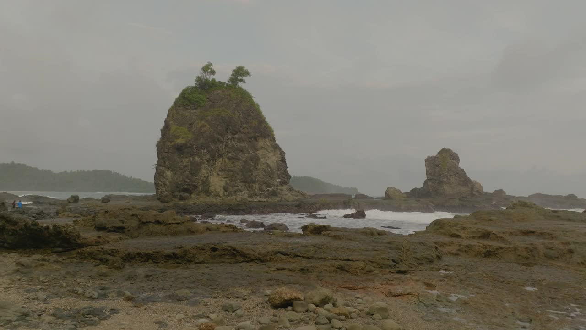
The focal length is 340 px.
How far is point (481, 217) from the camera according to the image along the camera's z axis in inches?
660

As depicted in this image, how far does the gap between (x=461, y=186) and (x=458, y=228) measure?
143 feet

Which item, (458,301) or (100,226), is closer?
(458,301)

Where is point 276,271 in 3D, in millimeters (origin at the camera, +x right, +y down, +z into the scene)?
(-421, 2745, 8820)

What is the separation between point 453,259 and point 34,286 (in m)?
11.1

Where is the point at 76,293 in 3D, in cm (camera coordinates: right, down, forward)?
(-441, 262, 694)

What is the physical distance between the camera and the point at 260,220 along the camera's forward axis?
28.0 m

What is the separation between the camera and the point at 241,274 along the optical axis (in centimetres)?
845

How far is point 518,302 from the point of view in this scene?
7.04 m

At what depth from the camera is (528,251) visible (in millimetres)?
10945

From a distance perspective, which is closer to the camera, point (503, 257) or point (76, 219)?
point (503, 257)

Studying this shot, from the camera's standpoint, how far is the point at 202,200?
39.6 metres

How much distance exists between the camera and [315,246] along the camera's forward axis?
10.5m

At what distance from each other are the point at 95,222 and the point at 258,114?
121 feet

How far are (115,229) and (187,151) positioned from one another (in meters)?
29.6

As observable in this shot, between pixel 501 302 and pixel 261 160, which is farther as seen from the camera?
pixel 261 160

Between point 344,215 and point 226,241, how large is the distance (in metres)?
23.9

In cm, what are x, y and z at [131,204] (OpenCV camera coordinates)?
(-1694, 411, 3575)

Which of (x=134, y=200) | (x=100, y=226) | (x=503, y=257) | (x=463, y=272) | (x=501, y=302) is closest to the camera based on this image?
(x=501, y=302)

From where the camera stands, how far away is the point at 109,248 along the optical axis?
10016mm

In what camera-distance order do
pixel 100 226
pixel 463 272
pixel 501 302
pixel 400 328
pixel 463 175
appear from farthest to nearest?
1. pixel 463 175
2. pixel 100 226
3. pixel 463 272
4. pixel 501 302
5. pixel 400 328

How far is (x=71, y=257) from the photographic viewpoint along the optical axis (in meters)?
9.57

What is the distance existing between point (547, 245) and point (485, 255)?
2086 mm
